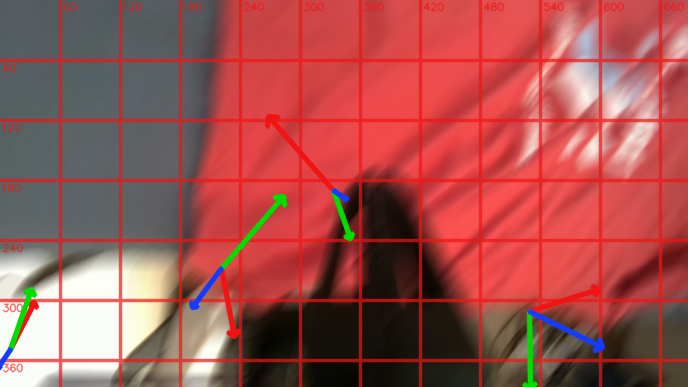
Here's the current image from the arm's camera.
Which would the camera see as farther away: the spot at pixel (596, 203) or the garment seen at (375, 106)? the spot at pixel (596, 203)
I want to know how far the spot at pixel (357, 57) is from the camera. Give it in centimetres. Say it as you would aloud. nineteen centimetres
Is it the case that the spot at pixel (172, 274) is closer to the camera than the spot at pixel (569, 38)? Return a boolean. false
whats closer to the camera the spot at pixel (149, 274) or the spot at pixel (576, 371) the spot at pixel (149, 274)
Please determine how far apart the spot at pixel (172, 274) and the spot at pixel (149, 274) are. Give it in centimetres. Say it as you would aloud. five centimetres
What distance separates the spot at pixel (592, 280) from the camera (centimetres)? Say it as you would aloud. thirty-three centimetres
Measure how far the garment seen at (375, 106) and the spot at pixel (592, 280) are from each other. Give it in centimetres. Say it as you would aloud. twenty-nine centimetres
